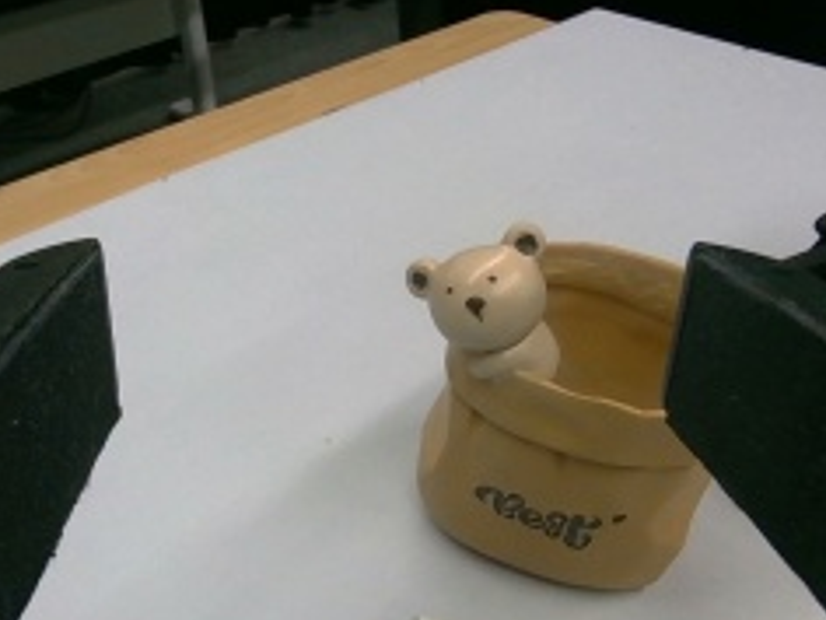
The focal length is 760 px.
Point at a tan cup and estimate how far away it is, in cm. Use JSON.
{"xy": [561, 474], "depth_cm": 19.2}
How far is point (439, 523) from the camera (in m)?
0.23
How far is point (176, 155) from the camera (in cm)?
48.8
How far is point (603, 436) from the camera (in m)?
0.18
